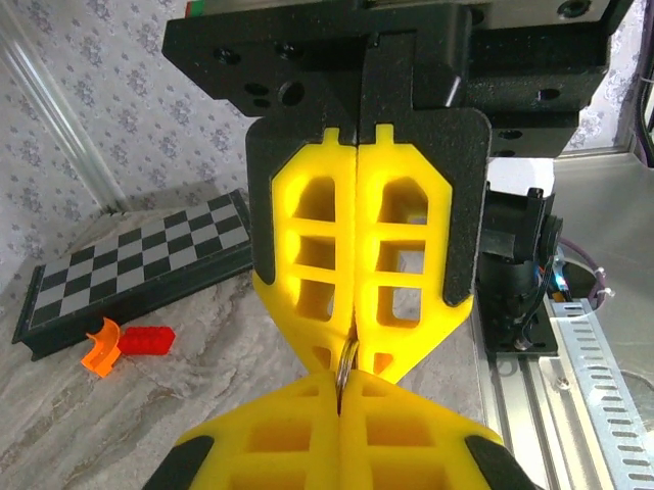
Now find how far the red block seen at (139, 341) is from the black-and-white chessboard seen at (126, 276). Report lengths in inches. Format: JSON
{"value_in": 4.8}

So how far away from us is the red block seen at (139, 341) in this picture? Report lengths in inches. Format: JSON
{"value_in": 20.1}

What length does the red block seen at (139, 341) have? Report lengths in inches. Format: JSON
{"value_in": 2.8}

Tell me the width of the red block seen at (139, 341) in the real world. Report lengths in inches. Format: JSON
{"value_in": 1.4}

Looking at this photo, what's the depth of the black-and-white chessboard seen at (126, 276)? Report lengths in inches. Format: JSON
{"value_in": 23.1}

